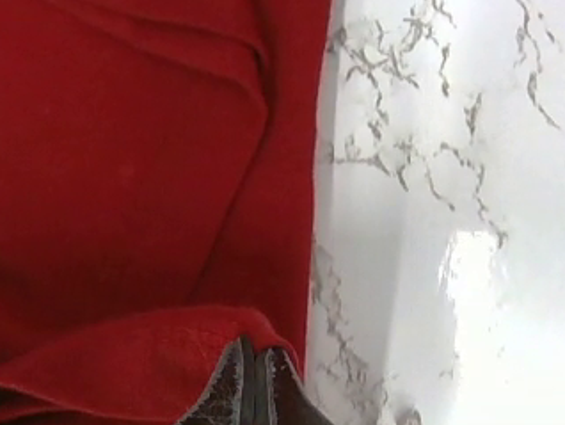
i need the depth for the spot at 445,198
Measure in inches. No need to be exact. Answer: ~7 in.
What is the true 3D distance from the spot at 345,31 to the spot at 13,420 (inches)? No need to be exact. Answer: ~6 in.
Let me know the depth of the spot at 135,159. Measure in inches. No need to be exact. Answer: ~8 in.
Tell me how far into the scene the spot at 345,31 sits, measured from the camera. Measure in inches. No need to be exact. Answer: ~7 in.
